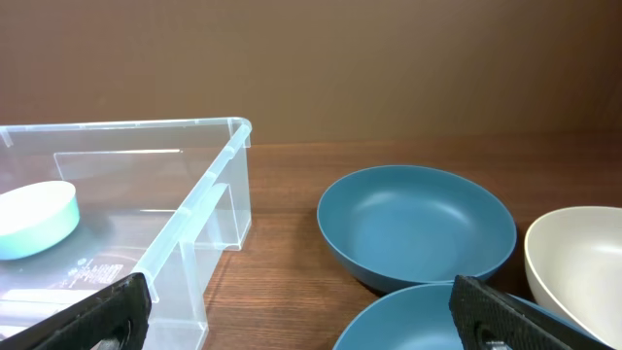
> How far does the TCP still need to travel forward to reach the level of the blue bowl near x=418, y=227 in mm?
250 mm
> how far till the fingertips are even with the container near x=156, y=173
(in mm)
305 mm
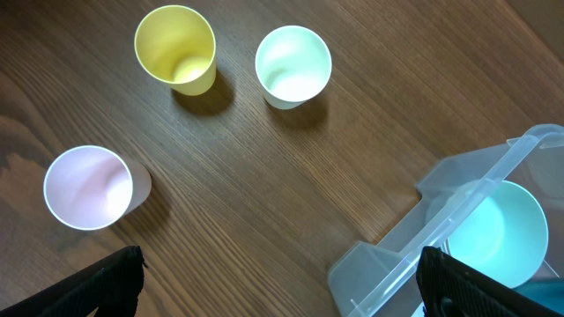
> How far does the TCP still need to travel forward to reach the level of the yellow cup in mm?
271 mm
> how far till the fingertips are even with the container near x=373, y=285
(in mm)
101 mm
